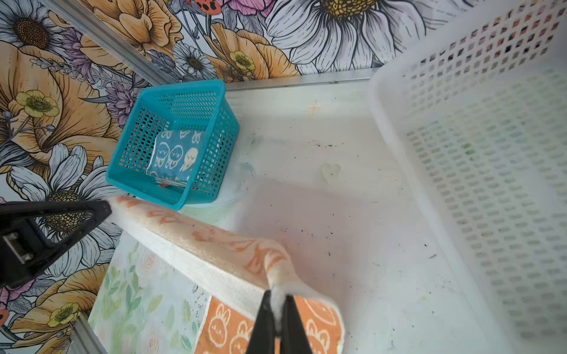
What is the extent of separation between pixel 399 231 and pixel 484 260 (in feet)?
0.298

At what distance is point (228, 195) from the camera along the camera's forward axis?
17.79 inches

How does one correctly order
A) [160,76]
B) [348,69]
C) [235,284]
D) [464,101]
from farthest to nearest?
[160,76] → [348,69] → [464,101] → [235,284]

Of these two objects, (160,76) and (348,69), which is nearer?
(348,69)

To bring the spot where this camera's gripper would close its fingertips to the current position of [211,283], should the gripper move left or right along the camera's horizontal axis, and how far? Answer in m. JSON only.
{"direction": "left", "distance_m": 0.040}

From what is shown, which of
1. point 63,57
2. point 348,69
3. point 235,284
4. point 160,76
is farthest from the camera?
point 160,76

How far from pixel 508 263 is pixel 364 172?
19.1cm

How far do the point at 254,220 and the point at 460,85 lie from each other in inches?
14.98

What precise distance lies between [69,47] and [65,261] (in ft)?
1.733

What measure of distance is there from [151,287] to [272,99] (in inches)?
20.35

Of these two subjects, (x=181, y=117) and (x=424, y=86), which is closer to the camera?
(x=424, y=86)

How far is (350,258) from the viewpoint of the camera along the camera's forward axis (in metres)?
0.306

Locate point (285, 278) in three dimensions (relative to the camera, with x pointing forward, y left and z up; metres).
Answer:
(0.090, -0.003, -0.039)

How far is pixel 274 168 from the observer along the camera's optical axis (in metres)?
0.416

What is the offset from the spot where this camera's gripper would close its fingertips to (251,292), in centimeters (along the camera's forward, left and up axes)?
(0.8, 1.3, -0.1)

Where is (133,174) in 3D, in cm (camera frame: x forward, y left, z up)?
(56.5, 41.5, 2.9)

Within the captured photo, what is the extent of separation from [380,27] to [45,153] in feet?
2.556

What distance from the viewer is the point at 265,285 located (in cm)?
10.0

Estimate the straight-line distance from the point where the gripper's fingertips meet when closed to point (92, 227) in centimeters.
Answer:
23.3

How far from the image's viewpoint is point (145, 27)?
496 mm

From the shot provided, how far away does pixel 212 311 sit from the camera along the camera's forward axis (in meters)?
0.385

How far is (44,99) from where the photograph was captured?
474 millimetres

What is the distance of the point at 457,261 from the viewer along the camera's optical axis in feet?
0.566

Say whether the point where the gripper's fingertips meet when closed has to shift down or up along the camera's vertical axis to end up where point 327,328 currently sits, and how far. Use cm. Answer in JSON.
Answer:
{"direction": "down", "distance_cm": 14.1}

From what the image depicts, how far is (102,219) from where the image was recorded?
0.219m

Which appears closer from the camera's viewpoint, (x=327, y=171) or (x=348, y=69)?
(x=327, y=171)

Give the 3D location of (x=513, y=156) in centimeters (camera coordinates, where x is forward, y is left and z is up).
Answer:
(25.1, -29.6, 3.5)
